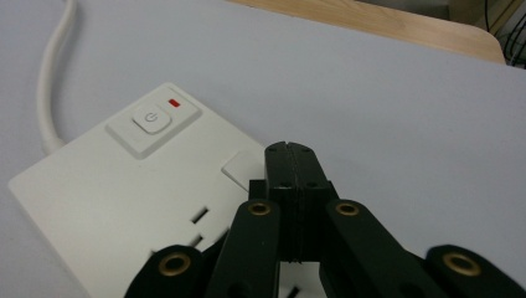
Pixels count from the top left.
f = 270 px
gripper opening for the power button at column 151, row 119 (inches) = 0.5
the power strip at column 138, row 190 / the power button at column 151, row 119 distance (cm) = 3.6
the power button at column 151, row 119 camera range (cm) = 12.7
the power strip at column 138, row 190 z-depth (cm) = 10.8
